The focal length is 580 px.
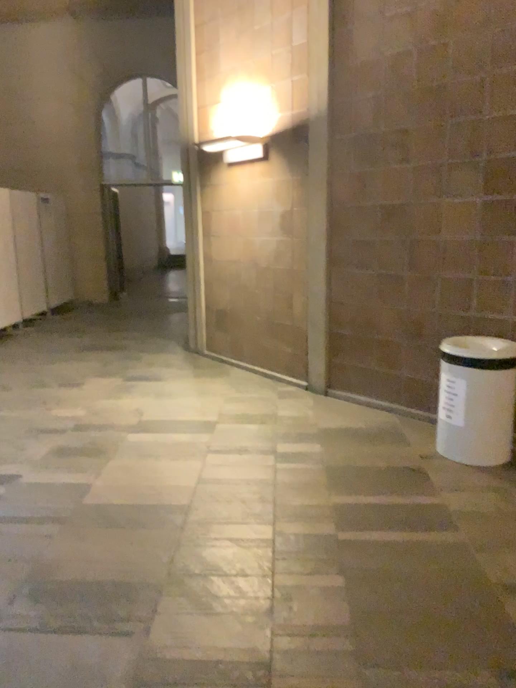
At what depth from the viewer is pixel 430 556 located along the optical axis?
257 centimetres

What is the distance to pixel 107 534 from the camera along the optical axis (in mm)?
2770

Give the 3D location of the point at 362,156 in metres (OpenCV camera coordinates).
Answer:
(0.79, -1.35, 4.29)

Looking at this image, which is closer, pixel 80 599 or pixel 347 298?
pixel 80 599

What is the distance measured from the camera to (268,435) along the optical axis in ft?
13.1

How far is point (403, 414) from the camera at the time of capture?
436 cm

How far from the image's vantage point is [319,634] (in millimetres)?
2102

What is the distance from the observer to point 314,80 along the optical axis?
4.50 meters

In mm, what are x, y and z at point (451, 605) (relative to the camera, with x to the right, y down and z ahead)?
(760, 1047, 2248)

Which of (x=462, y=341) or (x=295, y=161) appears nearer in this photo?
(x=462, y=341)

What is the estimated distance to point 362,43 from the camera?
4.16 meters

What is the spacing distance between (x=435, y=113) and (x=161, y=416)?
114 inches

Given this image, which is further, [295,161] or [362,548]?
[295,161]

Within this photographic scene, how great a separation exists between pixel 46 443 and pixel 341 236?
2.66 m

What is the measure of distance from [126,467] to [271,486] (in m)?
0.92

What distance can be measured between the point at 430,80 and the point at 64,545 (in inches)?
140

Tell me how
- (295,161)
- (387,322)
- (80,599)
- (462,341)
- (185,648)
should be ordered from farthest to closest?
(295,161) → (387,322) → (462,341) → (80,599) → (185,648)

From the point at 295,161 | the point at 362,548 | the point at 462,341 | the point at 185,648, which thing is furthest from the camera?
the point at 295,161

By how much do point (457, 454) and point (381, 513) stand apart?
34.1 inches

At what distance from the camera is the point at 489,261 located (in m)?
3.74

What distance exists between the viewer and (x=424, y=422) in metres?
4.23

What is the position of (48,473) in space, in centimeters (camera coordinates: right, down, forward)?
(-125, 82, 345)

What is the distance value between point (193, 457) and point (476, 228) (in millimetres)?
2354
